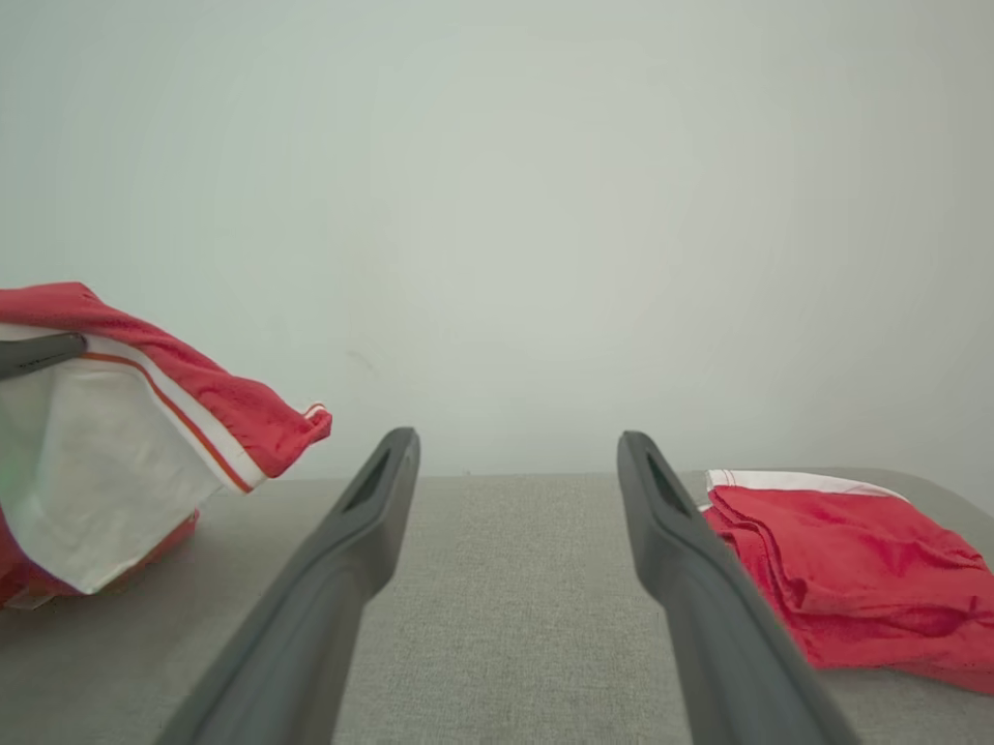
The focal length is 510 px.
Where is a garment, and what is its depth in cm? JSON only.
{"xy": [127, 430], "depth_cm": 24.7}
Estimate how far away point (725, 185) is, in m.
0.580
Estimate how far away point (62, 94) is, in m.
0.597
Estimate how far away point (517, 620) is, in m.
0.297
